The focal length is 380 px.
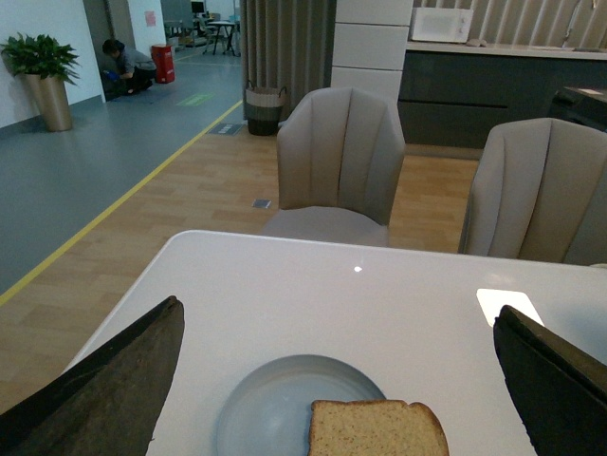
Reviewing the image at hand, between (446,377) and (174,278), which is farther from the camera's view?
(174,278)

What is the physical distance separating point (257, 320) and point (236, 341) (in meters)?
0.053

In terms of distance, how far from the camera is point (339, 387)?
480mm

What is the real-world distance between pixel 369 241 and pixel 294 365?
773 mm

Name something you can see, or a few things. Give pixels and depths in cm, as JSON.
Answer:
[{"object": "plate", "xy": [275, 405], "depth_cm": 45.8}]

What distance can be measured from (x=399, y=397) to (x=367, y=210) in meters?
0.862

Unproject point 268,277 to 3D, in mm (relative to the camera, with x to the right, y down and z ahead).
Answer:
(-63, 82, 700)

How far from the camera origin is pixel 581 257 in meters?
1.012

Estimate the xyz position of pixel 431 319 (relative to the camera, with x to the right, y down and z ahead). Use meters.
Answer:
(0.206, 0.139, 0.607)

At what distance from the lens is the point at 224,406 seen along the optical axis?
0.445 m

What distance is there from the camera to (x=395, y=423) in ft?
1.306

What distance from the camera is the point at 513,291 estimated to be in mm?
674

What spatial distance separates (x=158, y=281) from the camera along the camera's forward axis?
2.241 ft

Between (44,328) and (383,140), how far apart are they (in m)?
1.486

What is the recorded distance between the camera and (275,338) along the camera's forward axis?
56.2cm

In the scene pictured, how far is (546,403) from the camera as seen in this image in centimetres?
8.0

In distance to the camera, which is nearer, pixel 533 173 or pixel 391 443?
pixel 391 443
